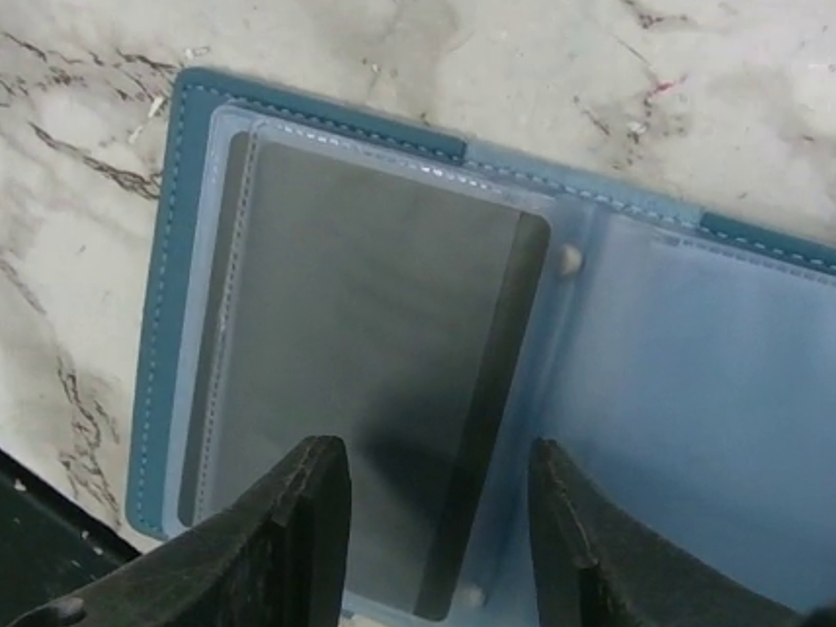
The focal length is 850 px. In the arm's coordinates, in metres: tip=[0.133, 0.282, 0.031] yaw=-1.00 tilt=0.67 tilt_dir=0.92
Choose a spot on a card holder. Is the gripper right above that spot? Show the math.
Card holder: pixel (434, 297)
Spot straight below the gripper: (461, 428)
Error right in the picture ≈ -0.005 m
Error up in the picture ≈ 0.026 m
Picture right, in the arm's axes = (cos(yaw), sin(yaw)) = (cos(-1.00), sin(-1.00)) = (0.540, -0.841)
Picture up, in the arm's axes = (-sin(yaw), cos(yaw)) = (0.841, 0.540)
Move = error right × picture right + error up × picture up = -0.005 × (0.540, -0.841) + 0.026 × (0.841, 0.540) = (0.019, 0.018) m
New position = tip + move = (0.133, 0.282) + (0.019, 0.018) = (0.152, 0.300) m
Distance to move = √(0.019² + 0.018²) = 0.026 m
Lined up (within 0.02 m)? 0.026 ≥ 0.02, so no
